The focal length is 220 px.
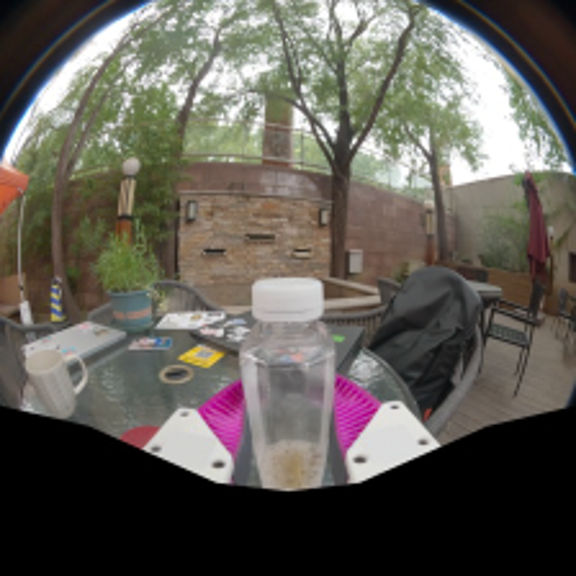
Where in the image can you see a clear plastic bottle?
(286,381)

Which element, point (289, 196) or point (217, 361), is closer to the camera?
point (217, 361)

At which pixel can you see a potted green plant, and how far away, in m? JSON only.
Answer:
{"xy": [127, 271], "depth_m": 0.482}

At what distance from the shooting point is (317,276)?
4000 millimetres

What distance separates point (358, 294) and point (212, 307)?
2.264 metres

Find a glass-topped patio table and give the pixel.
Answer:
(155, 361)

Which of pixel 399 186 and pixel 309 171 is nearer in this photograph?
pixel 309 171

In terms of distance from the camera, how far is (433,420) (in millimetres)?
238

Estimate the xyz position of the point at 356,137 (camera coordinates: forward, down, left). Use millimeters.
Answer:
(3291, -2717, -1215)

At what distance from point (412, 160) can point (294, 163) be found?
130.71 inches

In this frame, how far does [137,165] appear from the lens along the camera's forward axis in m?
1.890

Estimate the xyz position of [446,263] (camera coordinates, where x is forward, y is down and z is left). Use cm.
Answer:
(461.8, -58.3, -394.2)

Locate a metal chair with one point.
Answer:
(507, 322)

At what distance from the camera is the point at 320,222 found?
12.579ft

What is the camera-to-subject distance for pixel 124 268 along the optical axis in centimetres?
47.9

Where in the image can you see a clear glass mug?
[55,379]

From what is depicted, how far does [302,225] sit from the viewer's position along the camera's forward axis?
3.766 m

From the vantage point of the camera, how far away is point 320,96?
116.04 inches

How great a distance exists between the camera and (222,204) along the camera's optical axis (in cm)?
328.1

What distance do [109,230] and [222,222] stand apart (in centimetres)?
178.2

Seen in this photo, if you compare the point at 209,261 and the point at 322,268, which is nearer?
the point at 209,261

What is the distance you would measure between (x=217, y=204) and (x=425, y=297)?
11.106 feet
